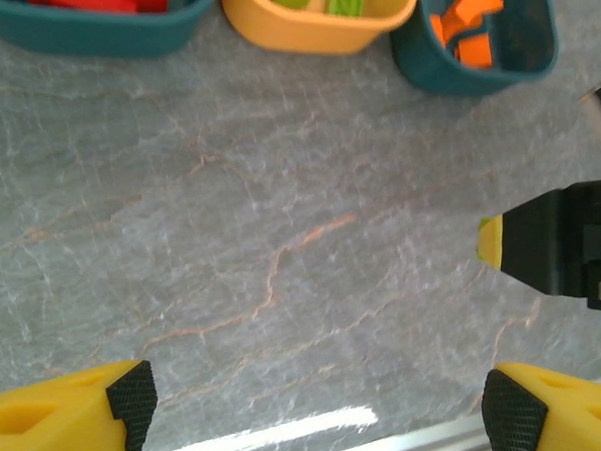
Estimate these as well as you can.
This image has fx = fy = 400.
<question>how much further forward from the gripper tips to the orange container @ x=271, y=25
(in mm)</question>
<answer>263</answer>
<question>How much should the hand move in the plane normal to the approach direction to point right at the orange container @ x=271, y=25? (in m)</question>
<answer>left: 0.037; up: 0.083</answer>
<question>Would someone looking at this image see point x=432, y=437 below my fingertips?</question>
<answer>yes</answer>
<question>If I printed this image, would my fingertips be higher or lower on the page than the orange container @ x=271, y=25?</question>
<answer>lower</answer>
